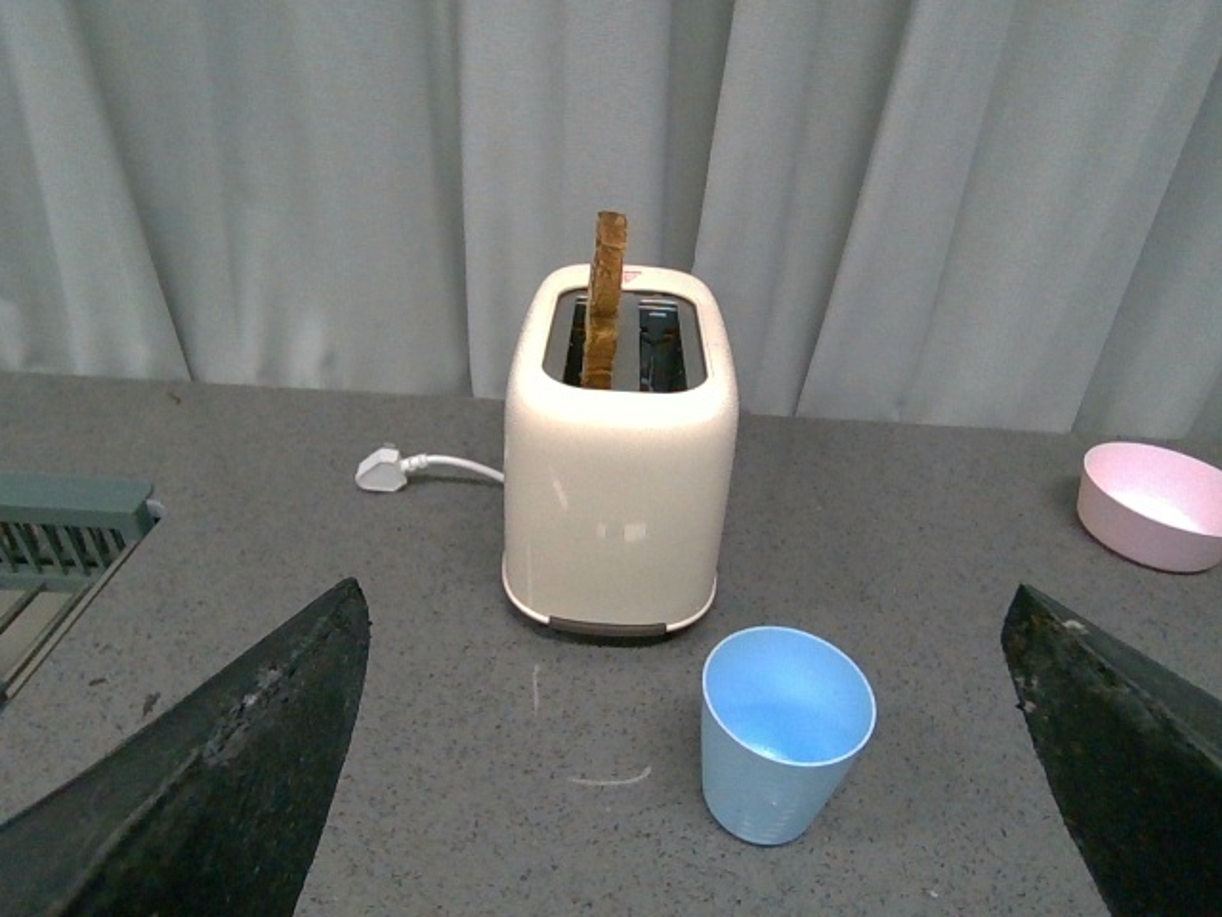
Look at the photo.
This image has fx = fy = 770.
<question>Could you tell me the width of the free blue cup at (787, 725)? Give it in metres.</question>
<answer>0.074 m</answer>
<question>need distance the grey rack at (69, 530) to the free blue cup at (787, 725)
Give it in metres.</question>
<answer>0.517 m</answer>
